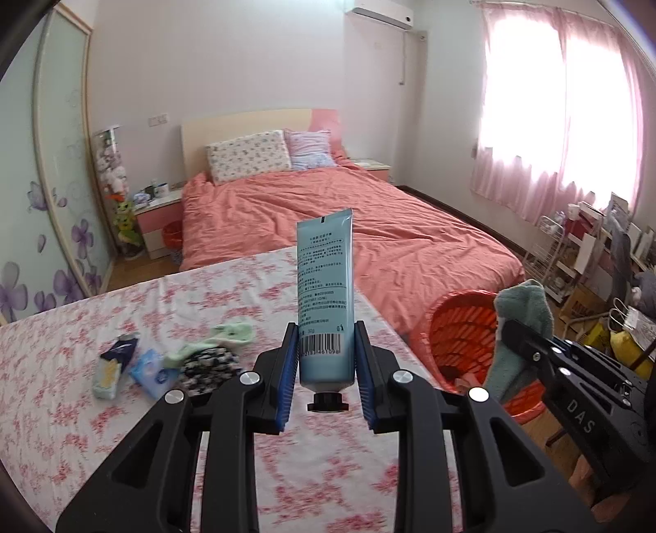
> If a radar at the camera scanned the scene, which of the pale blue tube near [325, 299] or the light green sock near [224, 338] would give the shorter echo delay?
the pale blue tube
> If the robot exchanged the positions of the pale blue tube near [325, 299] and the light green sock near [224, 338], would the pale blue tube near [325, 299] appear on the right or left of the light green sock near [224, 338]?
left
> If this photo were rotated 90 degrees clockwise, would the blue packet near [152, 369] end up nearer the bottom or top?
top
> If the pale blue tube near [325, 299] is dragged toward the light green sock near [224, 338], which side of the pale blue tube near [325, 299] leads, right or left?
left
